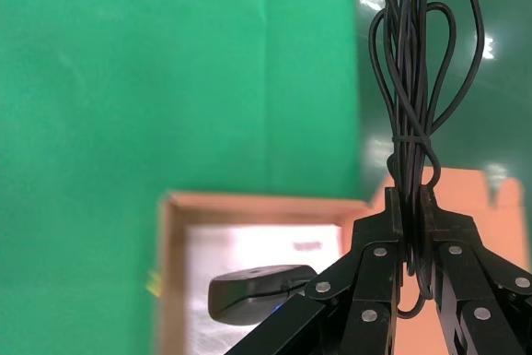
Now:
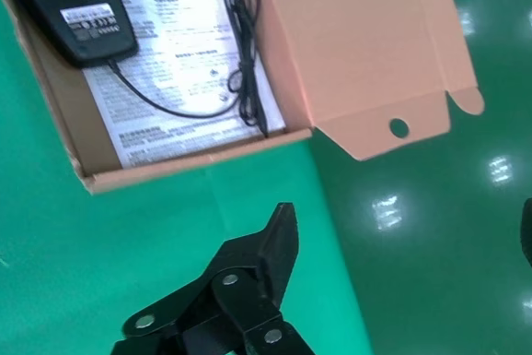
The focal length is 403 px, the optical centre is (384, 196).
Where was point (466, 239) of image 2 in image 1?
out of view
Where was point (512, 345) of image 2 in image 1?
out of view
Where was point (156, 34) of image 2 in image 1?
hidden
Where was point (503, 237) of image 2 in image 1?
out of view
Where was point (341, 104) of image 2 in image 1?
out of view
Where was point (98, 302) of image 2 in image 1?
out of view
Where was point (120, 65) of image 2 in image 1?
out of view
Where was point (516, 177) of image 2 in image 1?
out of view
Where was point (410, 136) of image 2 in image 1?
out of view
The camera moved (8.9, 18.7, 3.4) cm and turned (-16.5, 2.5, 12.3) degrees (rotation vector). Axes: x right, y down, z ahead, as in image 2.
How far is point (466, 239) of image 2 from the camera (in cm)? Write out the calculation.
Same point in image 1: out of view, so can't triangulate
Estimated depth: about 56.1 cm
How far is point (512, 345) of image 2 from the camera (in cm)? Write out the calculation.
Same point in image 1: out of view, so can't triangulate
Estimated depth: about 60.1 cm
